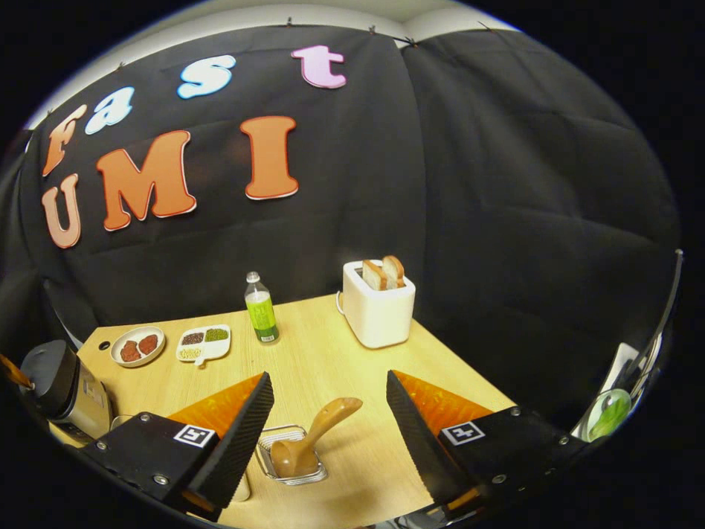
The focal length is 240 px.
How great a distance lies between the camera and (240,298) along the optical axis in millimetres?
752

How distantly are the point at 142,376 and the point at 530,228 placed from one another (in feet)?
3.838

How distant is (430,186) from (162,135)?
0.959m

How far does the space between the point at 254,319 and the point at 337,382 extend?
0.255 metres

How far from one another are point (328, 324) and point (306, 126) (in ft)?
2.260

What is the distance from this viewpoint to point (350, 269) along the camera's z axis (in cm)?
61.4

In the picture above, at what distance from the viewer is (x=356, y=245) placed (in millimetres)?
835

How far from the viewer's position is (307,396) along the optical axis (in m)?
0.393

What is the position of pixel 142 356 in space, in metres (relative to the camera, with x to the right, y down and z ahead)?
(-0.581, 0.293, 0.426)

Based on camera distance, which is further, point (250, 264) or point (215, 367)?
point (250, 264)

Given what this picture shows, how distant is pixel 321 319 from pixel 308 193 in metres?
0.437

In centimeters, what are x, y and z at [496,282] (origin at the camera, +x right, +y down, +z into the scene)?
(48.0, 6.3, 69.0)

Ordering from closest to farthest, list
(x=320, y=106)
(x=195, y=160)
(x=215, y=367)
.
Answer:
(x=215, y=367) → (x=195, y=160) → (x=320, y=106)

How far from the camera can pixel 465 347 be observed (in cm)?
82.1

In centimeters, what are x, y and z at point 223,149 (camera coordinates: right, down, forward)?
(-37.2, -39.7, 56.0)

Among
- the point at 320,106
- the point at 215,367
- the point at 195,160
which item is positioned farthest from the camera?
the point at 320,106

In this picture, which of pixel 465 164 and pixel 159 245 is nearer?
pixel 159 245

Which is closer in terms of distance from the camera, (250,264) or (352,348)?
(352,348)

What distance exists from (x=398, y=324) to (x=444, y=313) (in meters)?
0.477

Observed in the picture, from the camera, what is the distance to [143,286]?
585mm

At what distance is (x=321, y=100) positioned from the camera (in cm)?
60.8

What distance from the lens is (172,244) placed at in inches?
23.64

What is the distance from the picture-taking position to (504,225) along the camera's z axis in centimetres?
63.0
